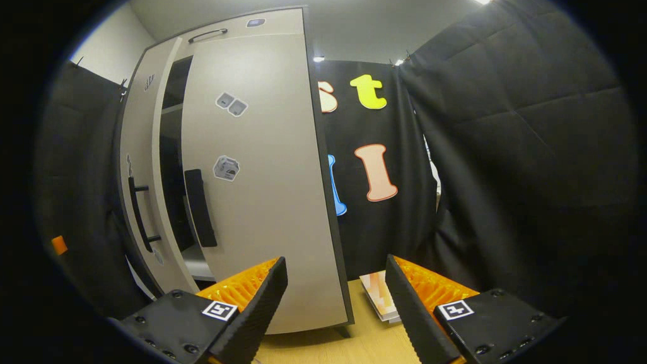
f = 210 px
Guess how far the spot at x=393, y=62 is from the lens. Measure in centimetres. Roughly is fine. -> Approximately 112cm
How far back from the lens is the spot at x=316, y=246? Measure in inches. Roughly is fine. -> Approximately 14in
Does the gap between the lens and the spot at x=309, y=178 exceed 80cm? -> No
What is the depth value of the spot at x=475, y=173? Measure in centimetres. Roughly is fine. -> Approximately 69cm
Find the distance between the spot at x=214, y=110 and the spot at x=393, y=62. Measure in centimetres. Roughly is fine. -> Approximately 135cm
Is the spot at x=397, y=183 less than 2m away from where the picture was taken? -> Yes
